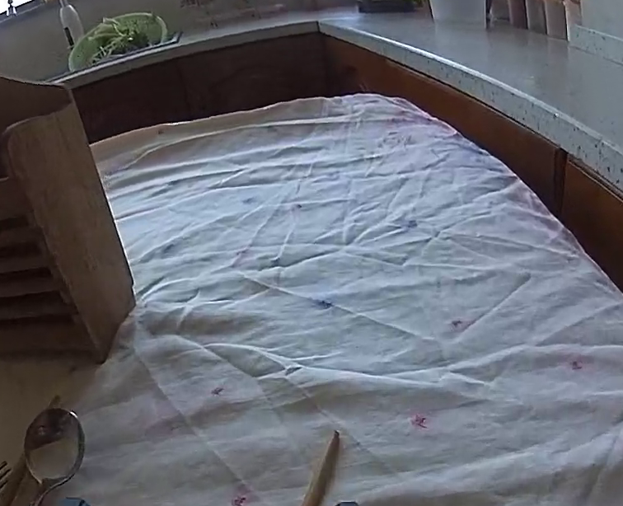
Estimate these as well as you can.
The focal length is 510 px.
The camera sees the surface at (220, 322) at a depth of 0.273 metres.
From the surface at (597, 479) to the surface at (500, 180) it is 0.271 metres.
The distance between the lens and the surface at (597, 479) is 0.167 metres.
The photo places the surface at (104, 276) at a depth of 0.270 metres.
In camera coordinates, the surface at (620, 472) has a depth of 0.167 metres.
